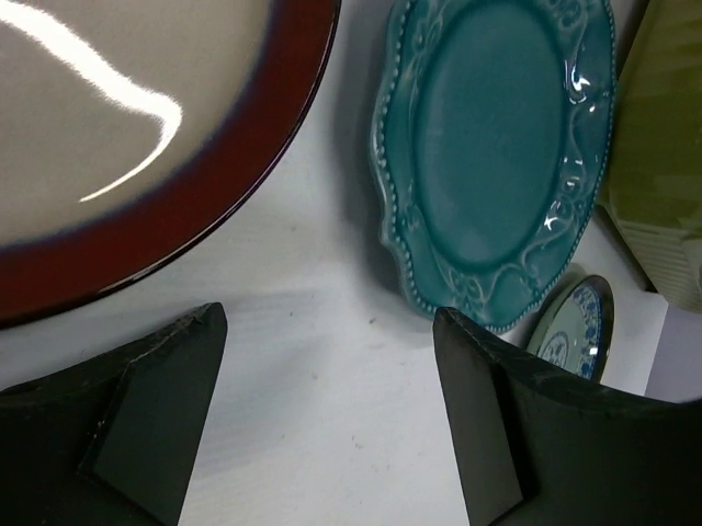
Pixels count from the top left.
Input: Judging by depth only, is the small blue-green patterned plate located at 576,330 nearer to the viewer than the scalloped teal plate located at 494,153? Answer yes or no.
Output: no
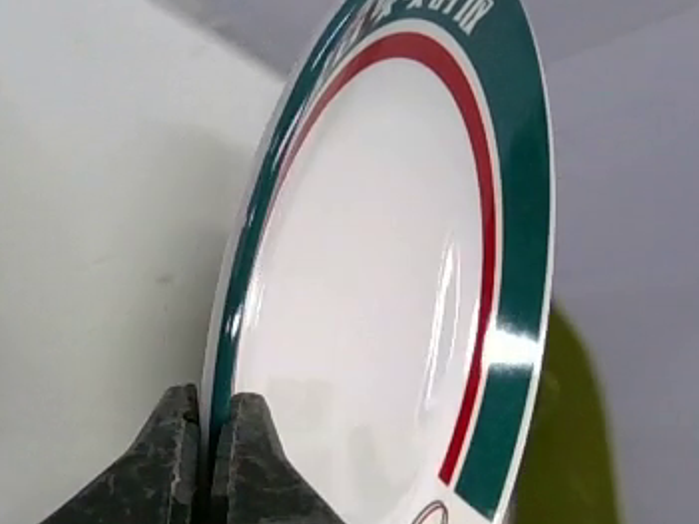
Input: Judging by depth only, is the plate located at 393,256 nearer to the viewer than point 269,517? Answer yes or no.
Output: no
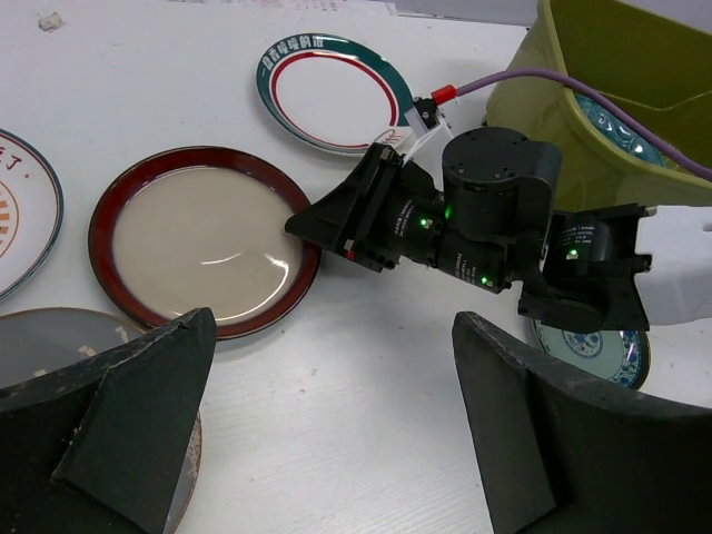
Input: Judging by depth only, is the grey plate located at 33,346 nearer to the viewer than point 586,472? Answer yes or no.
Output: no
